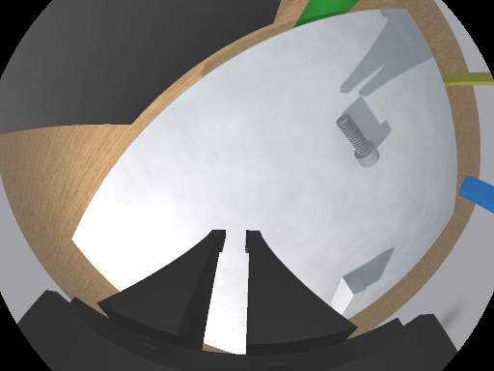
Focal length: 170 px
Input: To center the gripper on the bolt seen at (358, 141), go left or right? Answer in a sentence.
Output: Measured against the claw, the bolt seen at (358, 141) lies right.
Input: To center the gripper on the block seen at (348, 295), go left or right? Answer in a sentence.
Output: Measured against the claw, the block seen at (348, 295) lies right.
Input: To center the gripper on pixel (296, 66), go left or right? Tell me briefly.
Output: Measured against the claw, pixel (296, 66) lies right.
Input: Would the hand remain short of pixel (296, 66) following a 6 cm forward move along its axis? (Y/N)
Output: Y.
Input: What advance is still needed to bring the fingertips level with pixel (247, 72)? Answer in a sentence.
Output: Moving straight along its axis, the tool tip reaches the level of pixel (247, 72) after 8.5 cm.
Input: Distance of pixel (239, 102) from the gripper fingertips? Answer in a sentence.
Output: The straight-line distance between the gripper tips and pixel (239, 102) is 13.1 cm.
